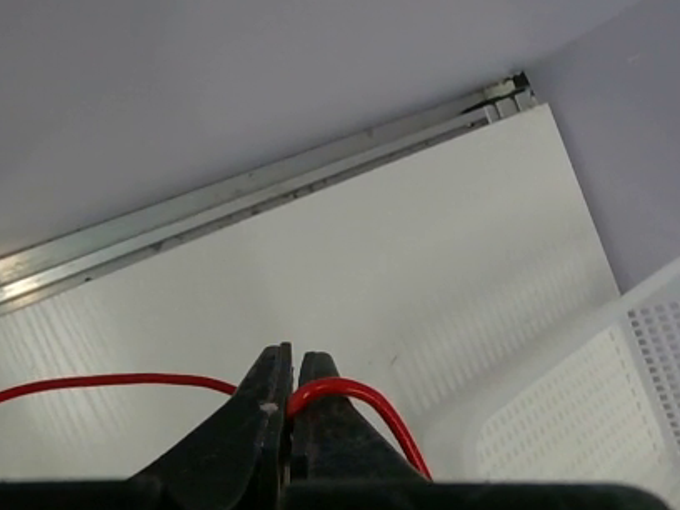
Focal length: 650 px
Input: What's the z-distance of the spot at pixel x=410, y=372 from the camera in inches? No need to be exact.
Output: The spot at pixel x=410, y=372 is at a depth of 21 inches.
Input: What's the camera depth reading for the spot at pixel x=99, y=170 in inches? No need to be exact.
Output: The depth at the spot at pixel x=99, y=170 is 13 inches.
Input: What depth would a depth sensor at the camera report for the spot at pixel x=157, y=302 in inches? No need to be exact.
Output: The distance between the lens and the spot at pixel x=157, y=302 is 17 inches.
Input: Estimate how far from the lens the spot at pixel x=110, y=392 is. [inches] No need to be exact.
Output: Relative to the camera, the spot at pixel x=110, y=392 sits at a depth of 16 inches.
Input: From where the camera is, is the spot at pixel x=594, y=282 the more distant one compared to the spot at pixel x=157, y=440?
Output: Yes
